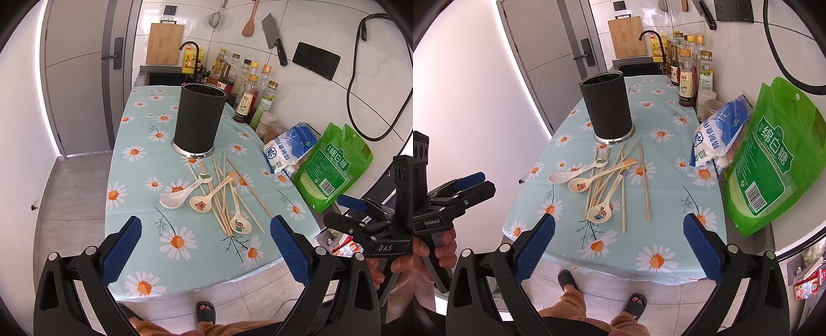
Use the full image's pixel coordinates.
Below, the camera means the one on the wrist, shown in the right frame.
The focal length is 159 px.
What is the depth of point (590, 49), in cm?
105.8
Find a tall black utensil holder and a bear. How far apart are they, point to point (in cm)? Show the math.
Tall black utensil holder: pixel (606, 107), depth: about 34.0 cm
Bear: pixel (581, 186), depth: about 33.8 cm
Difference across the image: about 18.5 cm
Depth difference = 34.0 - 33.8 = 0.2 cm
Straight-line distance = sqrt(difference across the image^2 + depth difference^2) = sqrt(18.5^2 + 0.2^2) = 18.5 cm
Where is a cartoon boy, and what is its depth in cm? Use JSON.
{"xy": [600, 214], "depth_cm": 28.4}
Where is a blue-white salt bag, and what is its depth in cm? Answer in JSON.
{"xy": [720, 135], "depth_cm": 27.5}
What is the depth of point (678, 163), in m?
0.327
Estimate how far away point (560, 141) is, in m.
0.475
